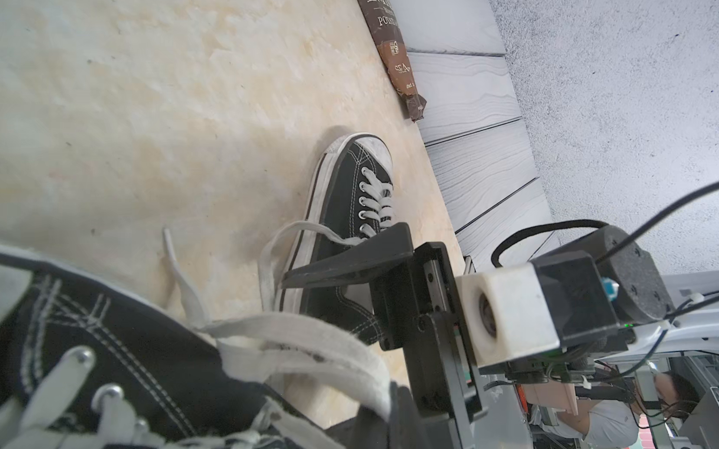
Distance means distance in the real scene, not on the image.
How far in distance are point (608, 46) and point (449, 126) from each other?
31.4 cm

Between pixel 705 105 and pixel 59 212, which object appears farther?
pixel 705 105

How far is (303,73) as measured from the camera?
313 millimetres

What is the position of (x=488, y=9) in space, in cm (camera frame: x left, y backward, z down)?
(-26.7, -58.7, -41.4)

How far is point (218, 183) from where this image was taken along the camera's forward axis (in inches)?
7.66

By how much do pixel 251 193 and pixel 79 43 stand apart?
106 millimetres

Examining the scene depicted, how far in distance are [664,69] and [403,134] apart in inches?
19.20

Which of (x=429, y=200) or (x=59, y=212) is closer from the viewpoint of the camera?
(x=59, y=212)

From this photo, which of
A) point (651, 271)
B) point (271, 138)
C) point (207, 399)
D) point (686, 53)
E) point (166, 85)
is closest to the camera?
point (207, 399)

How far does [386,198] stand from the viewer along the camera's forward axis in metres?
0.31

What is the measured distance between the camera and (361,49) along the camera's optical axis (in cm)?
47.7

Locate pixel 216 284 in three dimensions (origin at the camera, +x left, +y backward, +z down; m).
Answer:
(0.083, -0.176, 0.034)

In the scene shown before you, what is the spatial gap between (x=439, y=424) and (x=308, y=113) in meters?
0.27

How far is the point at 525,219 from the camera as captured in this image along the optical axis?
0.66 metres

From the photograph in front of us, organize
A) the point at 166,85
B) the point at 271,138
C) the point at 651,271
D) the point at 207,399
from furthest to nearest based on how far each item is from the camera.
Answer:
the point at 271,138 > the point at 166,85 > the point at 651,271 > the point at 207,399

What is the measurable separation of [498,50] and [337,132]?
47.6 centimetres

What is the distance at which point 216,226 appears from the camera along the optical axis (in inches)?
7.33

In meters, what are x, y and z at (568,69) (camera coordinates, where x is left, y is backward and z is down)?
(-0.419, -0.560, -0.291)

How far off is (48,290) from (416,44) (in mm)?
722

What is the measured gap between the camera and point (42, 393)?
92 mm

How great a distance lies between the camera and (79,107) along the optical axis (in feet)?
0.48

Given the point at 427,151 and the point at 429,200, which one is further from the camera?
the point at 427,151

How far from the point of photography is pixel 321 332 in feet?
0.29
